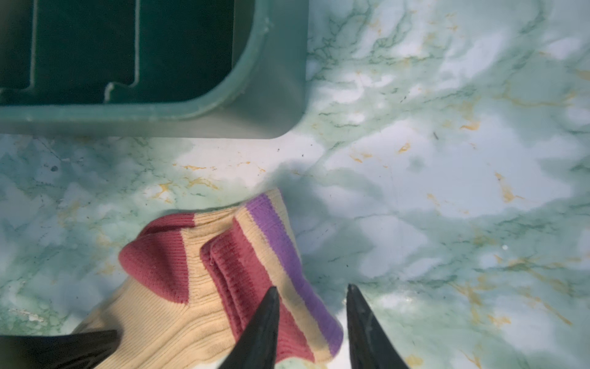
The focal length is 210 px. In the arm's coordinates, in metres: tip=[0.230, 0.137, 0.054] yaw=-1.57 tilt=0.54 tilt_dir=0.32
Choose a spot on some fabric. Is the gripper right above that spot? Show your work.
Fabric: at (250, 258)
Spot straight below the gripper: (320, 263)
Gap right in the picture ≈ -0.038 m
Gap up in the picture ≈ 0.009 m
Picture right, in the arm's axes = (cos(yaw), sin(yaw)) = (cos(-1.57), sin(-1.57)) = (0.001, -1.000)
Picture up, in the arm's axes = (-sin(yaw), cos(yaw)) = (1.000, 0.001)
Move = gap right × picture right + gap up × picture up = -0.038 × (0.001, -1.000) + 0.009 × (1.000, 0.001) = (0.009, 0.038) m
Target = tip + move = (0.230, 0.137) + (0.009, 0.038) = (0.239, 0.175) m
Length of the move = √(0.009² + 0.038²) = 0.039 m
Lined up (within 0.02 m)? 0.039 ≥ 0.02, so no
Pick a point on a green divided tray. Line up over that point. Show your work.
Green divided tray: at (230, 95)
Spot straight below the gripper: (320, 263)
Gap right in the picture ≈ -0.015 m
Gap up in the picture ≈ 0.072 m
Picture right, in the arm's axes = (cos(yaw), sin(yaw)) = (cos(-1.57), sin(-1.57)) = (0.001, -1.000)
Picture up, in the arm's axes = (-sin(yaw), cos(yaw)) = (1.000, 0.001)
Move = gap right × picture right + gap up × picture up = -0.015 × (0.001, -1.000) + 0.072 × (1.000, 0.001) = (0.072, 0.015) m
Target = tip + move = (0.230, 0.137) + (0.072, 0.015) = (0.302, 0.152) m
Length of the move = √(0.072² + 0.015²) = 0.074 m
Lined up already (within 0.02 m)? 0.074 ≥ 0.02, so no
